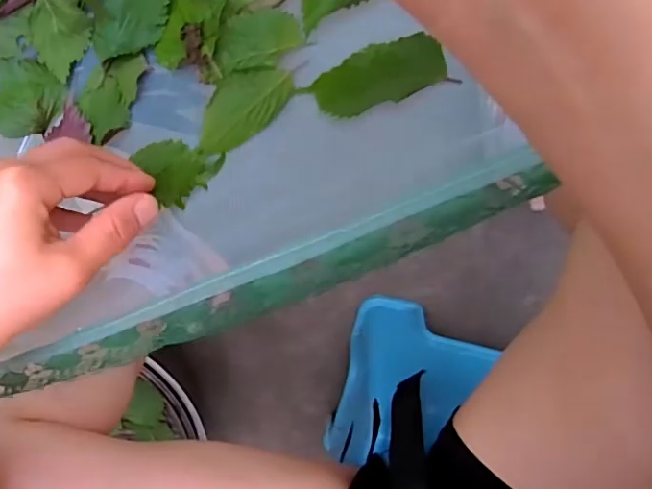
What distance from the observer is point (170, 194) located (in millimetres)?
309

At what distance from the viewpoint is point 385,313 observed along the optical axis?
2.517 ft

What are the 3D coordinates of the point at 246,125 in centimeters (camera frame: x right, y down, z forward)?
(-4.2, -6.5, 31.7)

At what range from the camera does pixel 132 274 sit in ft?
0.939

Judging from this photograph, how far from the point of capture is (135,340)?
0.285 meters

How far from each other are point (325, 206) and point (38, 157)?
0.450 ft

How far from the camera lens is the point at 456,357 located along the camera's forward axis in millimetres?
676

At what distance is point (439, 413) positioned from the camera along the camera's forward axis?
1.893ft

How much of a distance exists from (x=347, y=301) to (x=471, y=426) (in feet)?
1.234

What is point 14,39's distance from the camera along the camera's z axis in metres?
0.411

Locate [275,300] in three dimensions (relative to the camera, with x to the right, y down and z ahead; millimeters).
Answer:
(-23, 25, 263)

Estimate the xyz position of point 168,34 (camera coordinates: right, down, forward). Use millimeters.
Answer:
(-99, -145, 373)

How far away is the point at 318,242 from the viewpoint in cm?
24.3

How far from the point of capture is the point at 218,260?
26.7 cm
